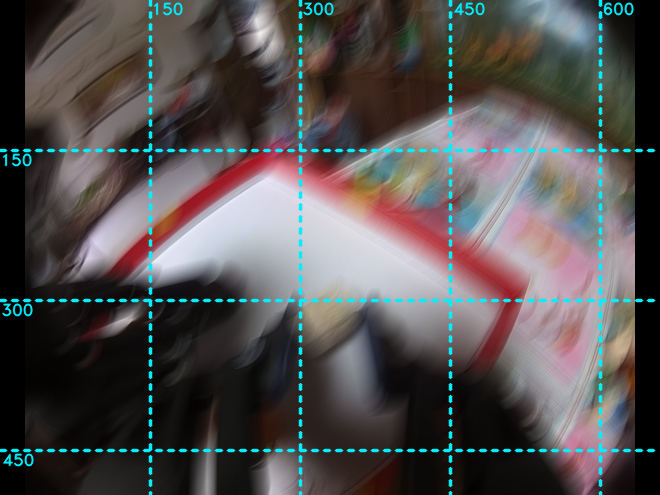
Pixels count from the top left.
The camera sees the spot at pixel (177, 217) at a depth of 8.0 in.
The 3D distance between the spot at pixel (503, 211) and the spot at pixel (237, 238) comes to 9.5 in.
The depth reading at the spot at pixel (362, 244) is 6.3 in.
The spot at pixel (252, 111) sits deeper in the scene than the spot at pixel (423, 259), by 27.9 in.
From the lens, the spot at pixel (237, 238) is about 7.4 in away.
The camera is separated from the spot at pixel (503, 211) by 6.7 in.
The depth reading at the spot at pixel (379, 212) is 6.3 in.
